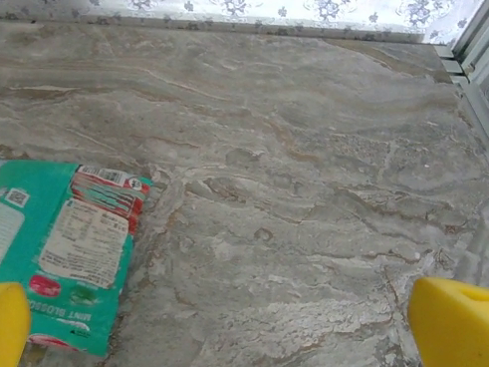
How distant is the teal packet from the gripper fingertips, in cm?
18.8
